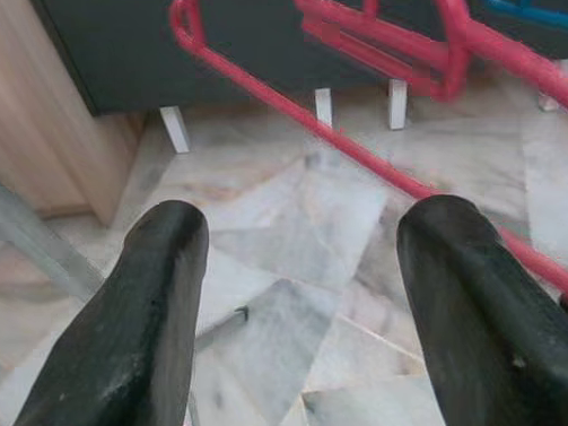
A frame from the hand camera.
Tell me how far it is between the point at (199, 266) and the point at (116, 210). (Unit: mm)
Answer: 1070 millimetres
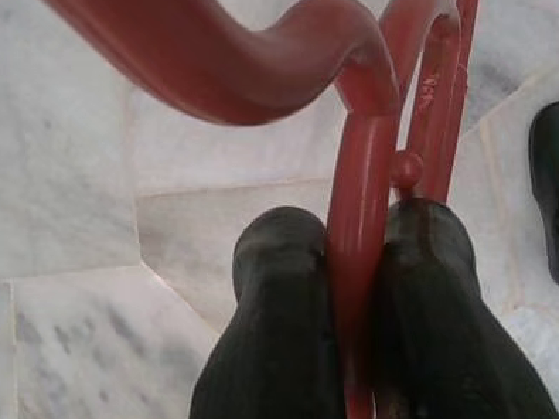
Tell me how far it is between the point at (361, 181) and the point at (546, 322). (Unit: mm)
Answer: 612 millimetres
